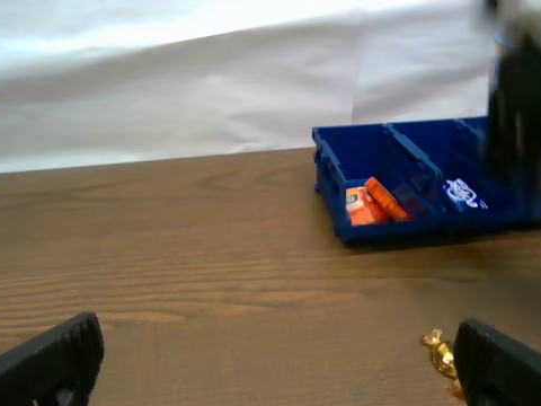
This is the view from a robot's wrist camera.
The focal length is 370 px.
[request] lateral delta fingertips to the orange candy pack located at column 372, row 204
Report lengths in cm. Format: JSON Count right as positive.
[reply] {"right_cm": 9.4}
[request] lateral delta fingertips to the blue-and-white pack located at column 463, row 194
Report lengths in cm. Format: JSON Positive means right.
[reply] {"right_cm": 20.2}
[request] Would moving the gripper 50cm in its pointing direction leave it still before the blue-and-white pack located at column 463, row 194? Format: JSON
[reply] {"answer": false}
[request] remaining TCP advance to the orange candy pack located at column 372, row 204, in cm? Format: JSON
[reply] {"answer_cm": 29.9}
